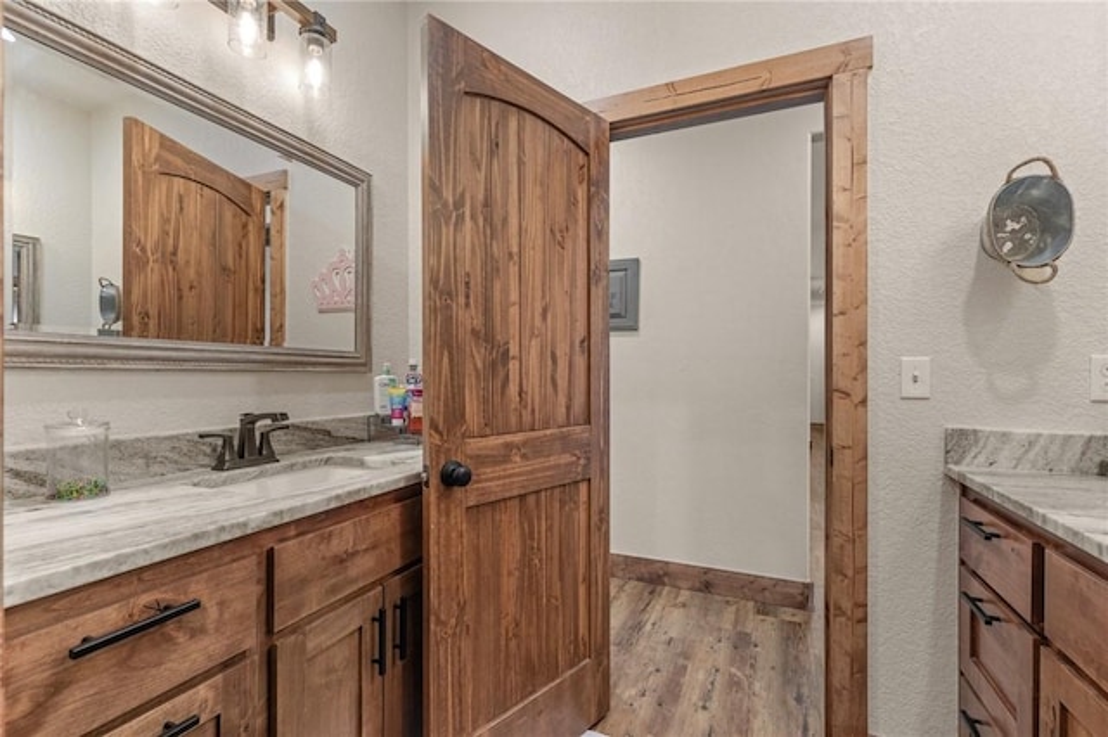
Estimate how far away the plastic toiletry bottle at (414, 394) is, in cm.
213.1
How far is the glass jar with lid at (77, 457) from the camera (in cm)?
131.2
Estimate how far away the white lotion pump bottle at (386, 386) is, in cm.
221.5
